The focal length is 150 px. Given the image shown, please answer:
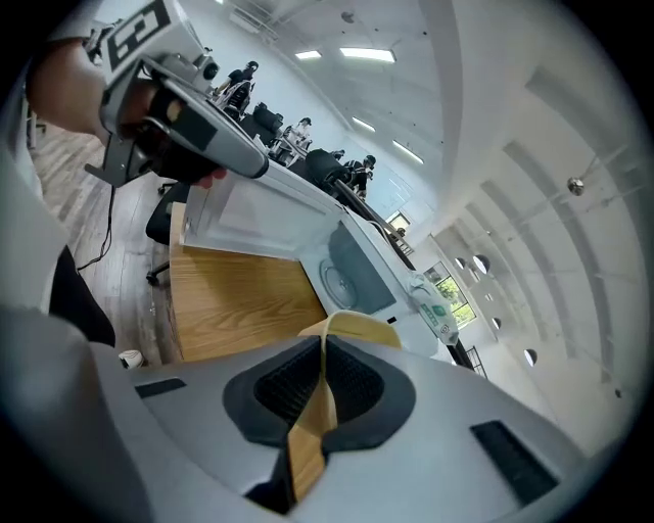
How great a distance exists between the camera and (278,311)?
1.220 ft

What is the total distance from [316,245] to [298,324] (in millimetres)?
260

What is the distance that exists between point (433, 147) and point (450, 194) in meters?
2.365

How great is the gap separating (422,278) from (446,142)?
188.8 cm

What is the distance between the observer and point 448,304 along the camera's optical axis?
27.6 cm

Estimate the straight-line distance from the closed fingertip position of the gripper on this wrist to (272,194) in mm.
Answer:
292

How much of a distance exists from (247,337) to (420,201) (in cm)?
565.8

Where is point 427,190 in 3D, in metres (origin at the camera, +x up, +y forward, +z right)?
(2.135, 4.056, 3.185)

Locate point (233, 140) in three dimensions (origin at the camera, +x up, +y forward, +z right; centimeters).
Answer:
(8.2, 8.2, -6.4)

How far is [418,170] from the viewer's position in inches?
157.65

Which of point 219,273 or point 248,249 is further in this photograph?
point 248,249

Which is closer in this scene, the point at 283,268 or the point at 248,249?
the point at 248,249

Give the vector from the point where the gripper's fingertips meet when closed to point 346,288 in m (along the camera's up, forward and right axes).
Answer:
(-0.061, 0.480, 0.091)

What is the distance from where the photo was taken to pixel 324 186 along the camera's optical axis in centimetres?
70.8

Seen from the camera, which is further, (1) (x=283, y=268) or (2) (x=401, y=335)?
(1) (x=283, y=268)

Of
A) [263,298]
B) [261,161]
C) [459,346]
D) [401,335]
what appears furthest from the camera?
[459,346]

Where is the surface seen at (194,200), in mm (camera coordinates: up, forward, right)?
(108, 224, -240)

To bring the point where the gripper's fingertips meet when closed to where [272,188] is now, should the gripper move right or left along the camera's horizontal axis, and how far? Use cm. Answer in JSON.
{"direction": "left", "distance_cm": 10.1}

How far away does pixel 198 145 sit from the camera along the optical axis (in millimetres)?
73

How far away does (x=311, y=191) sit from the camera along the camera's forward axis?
33.1 centimetres

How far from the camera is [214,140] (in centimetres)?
7.6

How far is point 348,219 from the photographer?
1.403ft

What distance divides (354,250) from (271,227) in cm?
39.1

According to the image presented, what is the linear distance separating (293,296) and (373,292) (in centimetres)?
31.2

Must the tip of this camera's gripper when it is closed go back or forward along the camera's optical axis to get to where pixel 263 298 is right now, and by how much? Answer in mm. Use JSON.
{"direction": "forward", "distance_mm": 254}

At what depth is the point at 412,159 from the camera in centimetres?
397.8

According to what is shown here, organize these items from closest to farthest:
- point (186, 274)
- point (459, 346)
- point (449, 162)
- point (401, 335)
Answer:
point (186, 274), point (401, 335), point (459, 346), point (449, 162)
